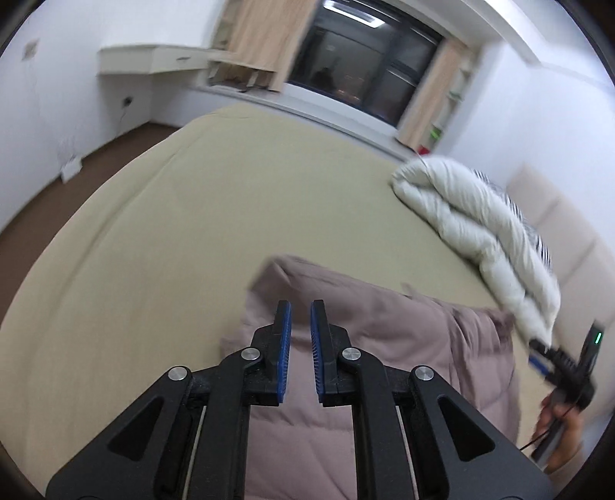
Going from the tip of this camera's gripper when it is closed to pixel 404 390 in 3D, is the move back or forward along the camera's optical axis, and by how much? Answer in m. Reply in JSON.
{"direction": "back", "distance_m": 0.068}

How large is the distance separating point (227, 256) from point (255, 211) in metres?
0.144

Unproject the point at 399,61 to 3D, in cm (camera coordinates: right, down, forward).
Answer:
(124.0, -234.4, 206.5)

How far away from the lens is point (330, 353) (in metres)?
0.080

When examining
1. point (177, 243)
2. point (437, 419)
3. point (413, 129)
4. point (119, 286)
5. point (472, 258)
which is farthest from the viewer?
point (413, 129)

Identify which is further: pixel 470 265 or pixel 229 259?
pixel 470 265

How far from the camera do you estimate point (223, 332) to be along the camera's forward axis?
0.265 m

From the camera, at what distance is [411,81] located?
221.9cm

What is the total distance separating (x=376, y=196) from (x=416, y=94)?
2556 millimetres

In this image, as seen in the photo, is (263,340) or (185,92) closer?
(263,340)

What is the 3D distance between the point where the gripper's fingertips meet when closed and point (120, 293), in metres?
0.254

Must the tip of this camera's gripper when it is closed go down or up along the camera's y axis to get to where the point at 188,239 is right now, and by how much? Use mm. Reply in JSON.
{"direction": "up", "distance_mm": 50}

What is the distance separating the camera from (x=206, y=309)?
279mm

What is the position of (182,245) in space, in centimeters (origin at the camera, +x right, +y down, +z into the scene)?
(-18.3, -0.7, 33.6)

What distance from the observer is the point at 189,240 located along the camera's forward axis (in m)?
0.351

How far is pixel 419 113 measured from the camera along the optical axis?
90.53 inches

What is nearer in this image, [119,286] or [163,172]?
[119,286]

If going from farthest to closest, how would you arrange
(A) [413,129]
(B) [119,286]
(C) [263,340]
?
(A) [413,129] → (B) [119,286] → (C) [263,340]

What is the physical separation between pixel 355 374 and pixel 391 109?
10.802 ft

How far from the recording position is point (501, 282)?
0.621 meters

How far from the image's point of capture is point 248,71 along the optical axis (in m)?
1.977

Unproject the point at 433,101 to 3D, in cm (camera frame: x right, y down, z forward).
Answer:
(162.3, -180.8, 214.2)

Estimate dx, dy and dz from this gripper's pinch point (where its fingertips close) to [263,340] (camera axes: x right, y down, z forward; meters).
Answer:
(-0.015, 0.002, -0.041)

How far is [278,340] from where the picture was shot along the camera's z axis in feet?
0.288

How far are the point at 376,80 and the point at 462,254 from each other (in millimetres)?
2634

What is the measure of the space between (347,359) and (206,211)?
0.402 meters

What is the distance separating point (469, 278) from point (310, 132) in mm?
1022
